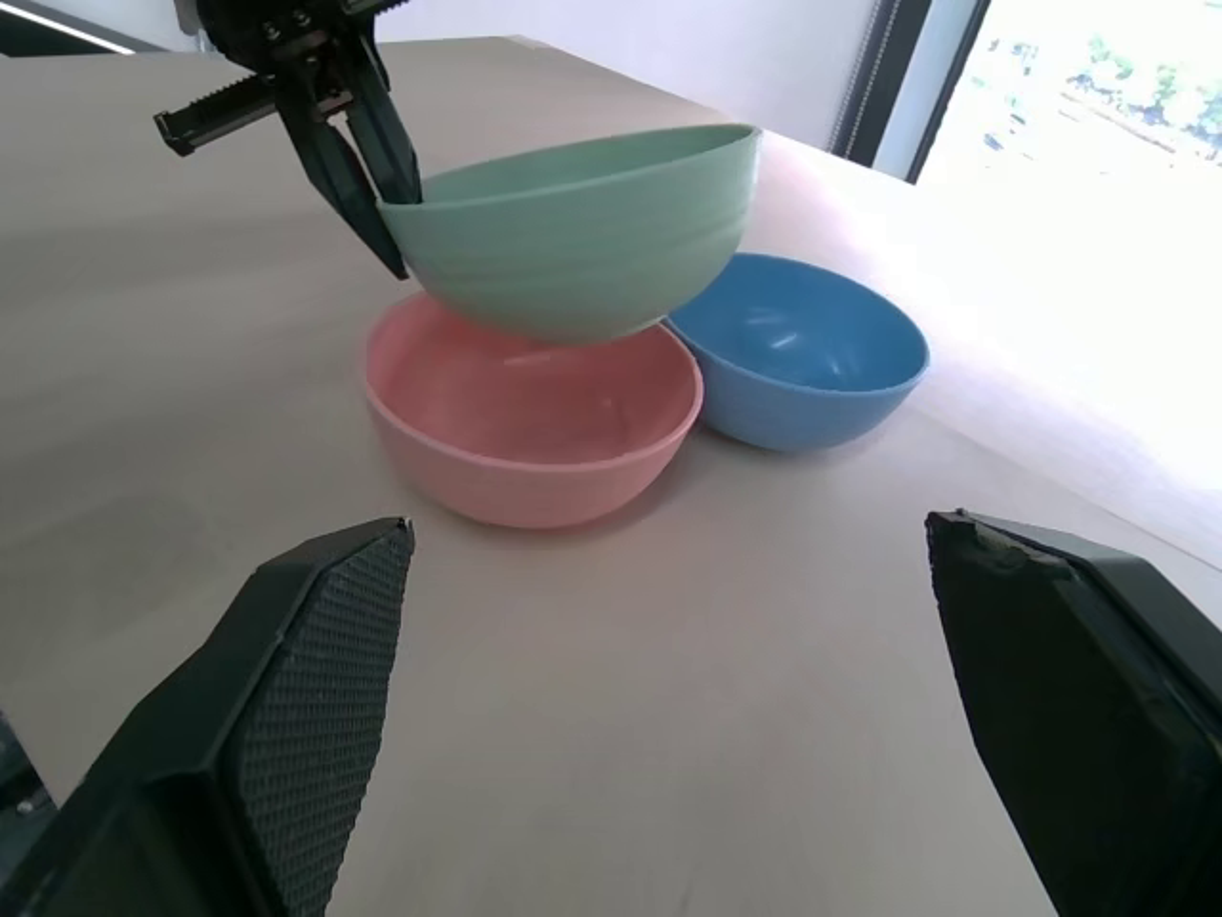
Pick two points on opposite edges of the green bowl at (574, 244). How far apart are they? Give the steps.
True size ≈ 11.5 cm
Edge pixels: (413, 273), (746, 214)
Size in the image = sqrt((746 - 413)^2 + (273 - 214)^2) = 338 px
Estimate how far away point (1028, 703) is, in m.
0.075
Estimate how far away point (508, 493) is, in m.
0.251
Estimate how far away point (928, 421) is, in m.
0.392
